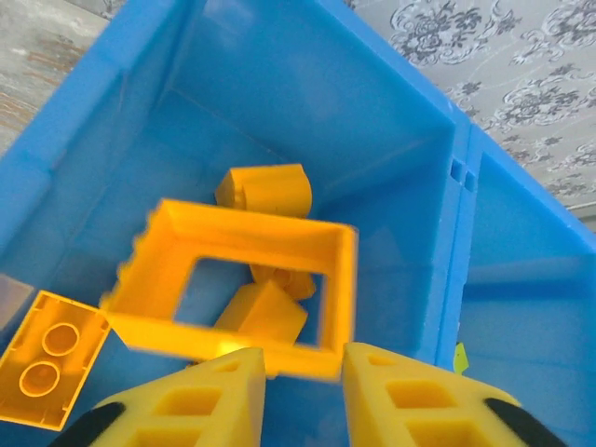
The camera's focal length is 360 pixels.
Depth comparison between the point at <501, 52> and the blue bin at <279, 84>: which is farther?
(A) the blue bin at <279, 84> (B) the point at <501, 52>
(B)
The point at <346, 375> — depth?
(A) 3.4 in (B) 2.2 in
(A)
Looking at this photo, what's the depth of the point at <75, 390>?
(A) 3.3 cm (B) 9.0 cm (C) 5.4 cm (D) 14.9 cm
(D)
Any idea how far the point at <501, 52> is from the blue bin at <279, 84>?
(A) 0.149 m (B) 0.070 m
(A)
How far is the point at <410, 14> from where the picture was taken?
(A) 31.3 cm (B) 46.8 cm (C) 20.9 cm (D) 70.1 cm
(C)
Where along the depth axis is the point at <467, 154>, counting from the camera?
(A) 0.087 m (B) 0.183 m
(B)
